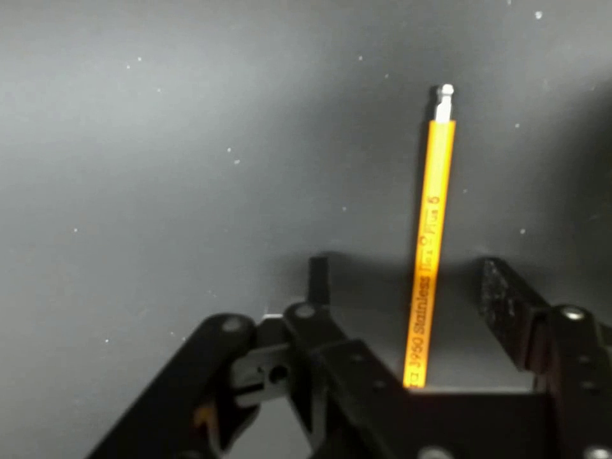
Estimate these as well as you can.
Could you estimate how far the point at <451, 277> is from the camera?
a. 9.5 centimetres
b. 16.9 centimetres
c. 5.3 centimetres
b
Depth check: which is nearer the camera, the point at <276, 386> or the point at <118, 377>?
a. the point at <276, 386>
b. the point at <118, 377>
a
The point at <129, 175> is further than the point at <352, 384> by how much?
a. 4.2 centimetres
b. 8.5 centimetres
b
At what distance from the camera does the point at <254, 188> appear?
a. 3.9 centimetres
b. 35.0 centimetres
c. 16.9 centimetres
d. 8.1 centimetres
c
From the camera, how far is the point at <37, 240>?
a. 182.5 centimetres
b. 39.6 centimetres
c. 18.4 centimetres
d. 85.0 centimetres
c
